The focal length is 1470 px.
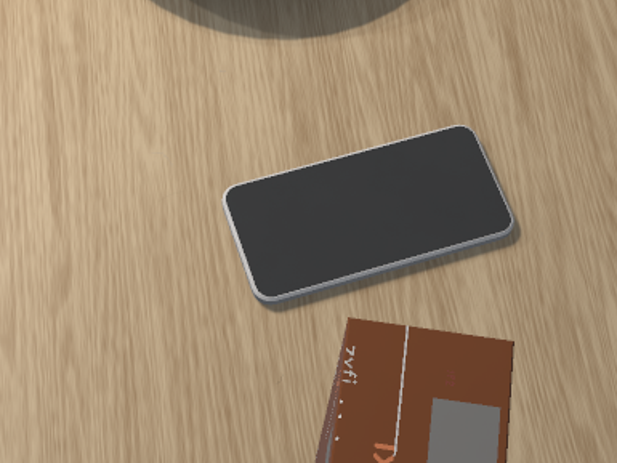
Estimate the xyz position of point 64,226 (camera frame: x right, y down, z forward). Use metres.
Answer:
(-0.136, -0.003, 0.818)

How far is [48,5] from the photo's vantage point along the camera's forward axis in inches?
34.72

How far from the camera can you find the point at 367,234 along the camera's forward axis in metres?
0.819

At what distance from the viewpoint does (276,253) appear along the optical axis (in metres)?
0.811

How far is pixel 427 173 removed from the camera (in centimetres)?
83.9

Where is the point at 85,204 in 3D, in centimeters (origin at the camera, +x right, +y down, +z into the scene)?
(-12.5, -1.5, 82.5)

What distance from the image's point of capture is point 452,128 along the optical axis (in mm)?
853

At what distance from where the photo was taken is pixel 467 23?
89.6 centimetres

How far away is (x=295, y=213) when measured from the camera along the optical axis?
822 mm

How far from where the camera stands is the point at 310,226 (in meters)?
0.819

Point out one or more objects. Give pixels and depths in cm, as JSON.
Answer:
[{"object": "box", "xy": [411, 442], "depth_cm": 57.8}, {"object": "phone", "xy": [366, 213], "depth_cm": 82.5}]
